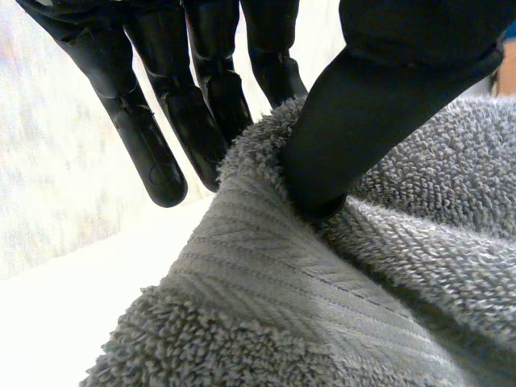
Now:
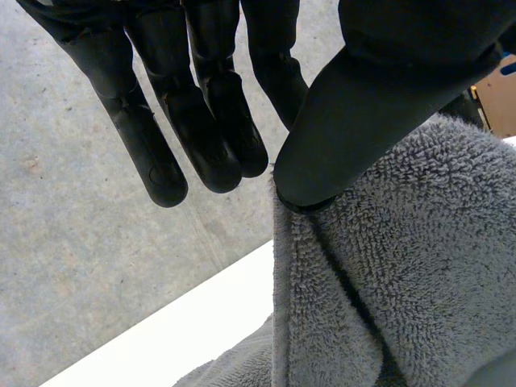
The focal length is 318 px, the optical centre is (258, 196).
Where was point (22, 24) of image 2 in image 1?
out of view
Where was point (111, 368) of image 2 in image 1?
[87, 283]
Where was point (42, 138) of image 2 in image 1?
[19, 16]
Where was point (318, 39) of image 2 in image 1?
out of view
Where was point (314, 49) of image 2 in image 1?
out of view
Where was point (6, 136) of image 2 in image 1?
out of view
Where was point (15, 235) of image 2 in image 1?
out of view
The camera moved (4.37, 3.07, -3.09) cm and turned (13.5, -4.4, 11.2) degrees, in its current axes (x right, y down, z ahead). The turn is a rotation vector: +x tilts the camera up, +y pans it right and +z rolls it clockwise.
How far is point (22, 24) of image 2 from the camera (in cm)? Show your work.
Match in image 1: out of view, so can't triangulate
Estimated depth ~ 66.5 cm
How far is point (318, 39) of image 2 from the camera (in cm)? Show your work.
Match in image 1: out of view, so can't triangulate
Estimated depth ~ 97.0 cm
